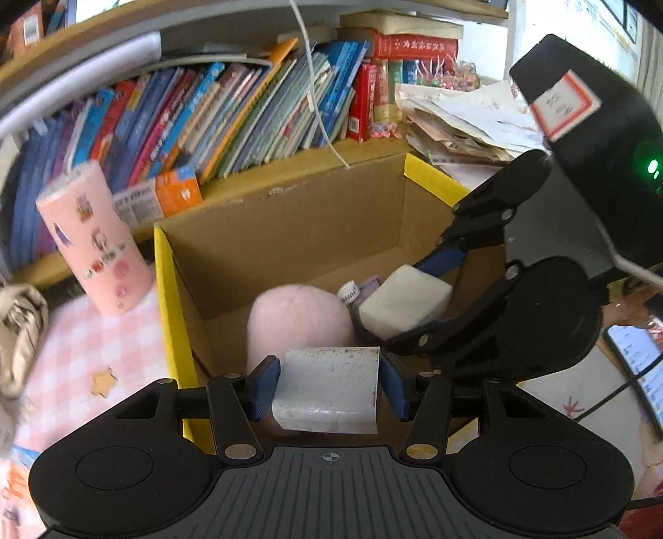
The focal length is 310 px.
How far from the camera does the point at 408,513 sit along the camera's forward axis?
0.042 metres

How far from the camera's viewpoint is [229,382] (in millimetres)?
94

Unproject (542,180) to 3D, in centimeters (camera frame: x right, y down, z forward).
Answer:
(10.8, -5.5, 12.7)

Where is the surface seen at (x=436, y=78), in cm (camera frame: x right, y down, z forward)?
(18.9, -38.1, 45.2)

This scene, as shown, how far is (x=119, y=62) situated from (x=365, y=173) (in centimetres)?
28.5

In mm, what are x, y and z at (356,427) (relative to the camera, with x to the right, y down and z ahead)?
(10, 63, 128)

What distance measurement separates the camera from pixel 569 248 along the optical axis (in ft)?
0.319

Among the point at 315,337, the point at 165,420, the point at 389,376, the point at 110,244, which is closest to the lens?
the point at 165,420

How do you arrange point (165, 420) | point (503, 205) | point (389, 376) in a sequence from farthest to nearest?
point (503, 205)
point (389, 376)
point (165, 420)

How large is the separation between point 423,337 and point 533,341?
73 mm

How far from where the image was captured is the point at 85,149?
0.937ft

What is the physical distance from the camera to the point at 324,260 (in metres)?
0.314

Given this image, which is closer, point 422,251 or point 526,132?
point 422,251

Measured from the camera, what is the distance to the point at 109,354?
0.861 ft

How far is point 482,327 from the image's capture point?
0.134 metres

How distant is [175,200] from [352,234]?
0.239m

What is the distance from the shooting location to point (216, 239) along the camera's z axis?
0.239 meters

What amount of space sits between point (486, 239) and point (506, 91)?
518mm

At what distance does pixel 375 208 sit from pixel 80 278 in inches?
12.92

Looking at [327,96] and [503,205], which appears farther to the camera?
[327,96]

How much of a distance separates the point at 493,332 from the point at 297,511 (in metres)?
0.107

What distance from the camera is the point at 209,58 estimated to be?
29.9 centimetres

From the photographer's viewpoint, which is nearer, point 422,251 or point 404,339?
point 404,339
